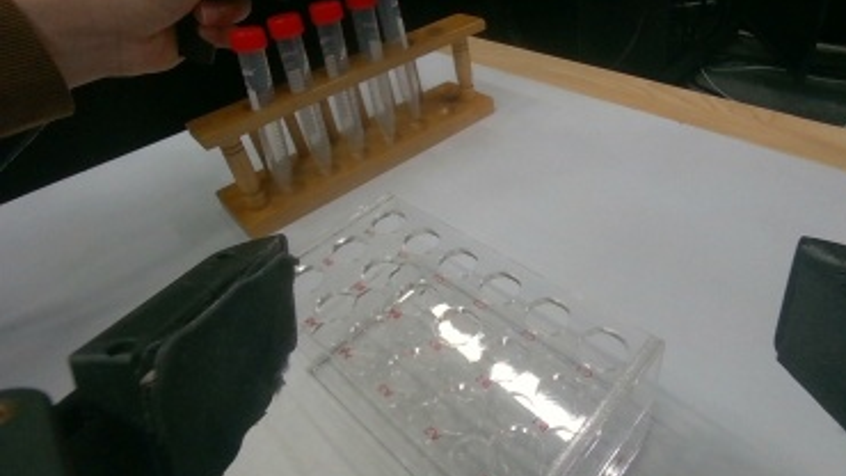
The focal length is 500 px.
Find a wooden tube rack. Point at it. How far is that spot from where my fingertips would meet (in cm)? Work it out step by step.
Where the fingertips would meet: at (523, 255), depth: about 11.2 cm
Wooden tube rack: at (264, 209), depth: about 36.2 cm
Ahead = object depth - fingertip depth = 36.2 - 11.2 = 25.0 cm
Right of the fingertips: about -16.9 cm
Down from the fingertips: about -1.9 cm
Total distance = sqrt(ahead^2 + right^2 + down^2) = sqrt(25.0^2 + (-16.9)^2 + (-1.9)^2) = 30.2 cm
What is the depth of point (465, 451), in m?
0.151
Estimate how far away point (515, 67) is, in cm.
59.1
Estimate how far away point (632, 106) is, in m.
0.485
